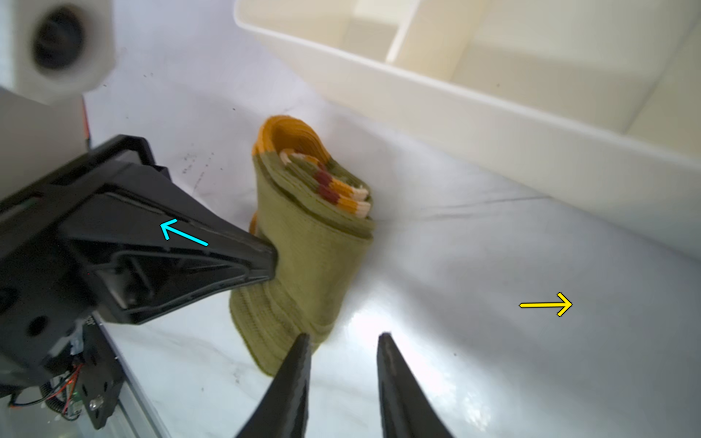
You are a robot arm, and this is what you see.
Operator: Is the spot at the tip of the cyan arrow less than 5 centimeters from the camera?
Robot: No
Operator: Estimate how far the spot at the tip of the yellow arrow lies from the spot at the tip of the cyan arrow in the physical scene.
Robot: 17.5 centimeters
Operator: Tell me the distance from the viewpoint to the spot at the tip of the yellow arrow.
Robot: 10.2 centimeters
